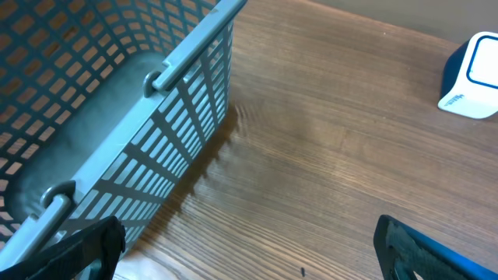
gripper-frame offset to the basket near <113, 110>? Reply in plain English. In the end effector's own frame, reaching the basket near <113, 110> takes a move of 0.249m to the left, 0.079m down and 0.364m forward.
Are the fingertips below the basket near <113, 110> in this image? Yep.
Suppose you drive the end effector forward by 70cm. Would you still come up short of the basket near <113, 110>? Nope
